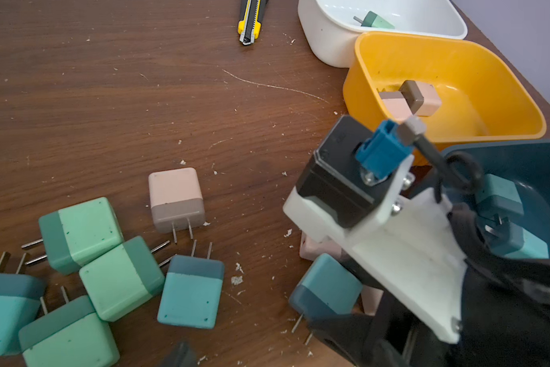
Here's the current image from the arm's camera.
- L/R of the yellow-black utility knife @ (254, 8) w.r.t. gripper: left
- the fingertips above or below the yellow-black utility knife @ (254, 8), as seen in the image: below
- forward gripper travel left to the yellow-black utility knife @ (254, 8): 39.9 centimetres
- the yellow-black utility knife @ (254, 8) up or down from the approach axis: up
